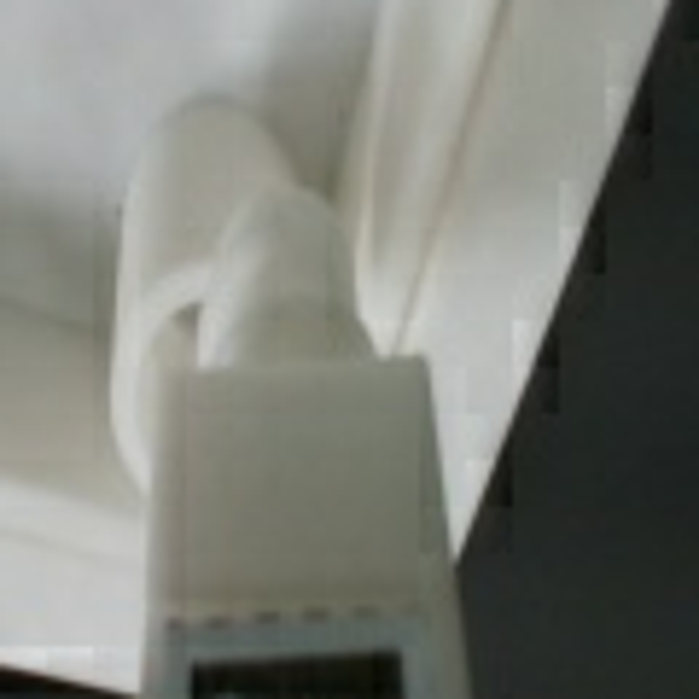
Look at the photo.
<question>What's the distance from my viewpoint to the surface at (358, 119), in inches?</question>
<answer>About 5.9 inches.</answer>
<question>distance camera the surface at (579, 433)
Report lengths in inches.</question>
<answer>About 7.7 inches.</answer>
<question>Roughly how far is the surface at (585, 200) from the surface at (358, 119) in the actual scene, in inches?</question>
<answer>About 1.4 inches.</answer>
<question>The surface at (649, 585) is how far from the surface at (72, 358), in inches?</question>
<answer>About 5.3 inches.</answer>
<question>For this image, is the surface at (585, 200) less than 3 inches away from the camera?</question>
<answer>No.</answer>
<question>Not the pixel distance, the real one: how far is the surface at (218, 107) from the surface at (579, 433), in inches?</question>
<answer>About 3.5 inches.</answer>
<question>Farther one, the surface at (72, 358) or the surface at (649, 585)?</question>
<answer>The surface at (649, 585).</answer>
<question>Camera distance of the surface at (218, 107), in inches?</question>
<answer>About 5.8 inches.</answer>
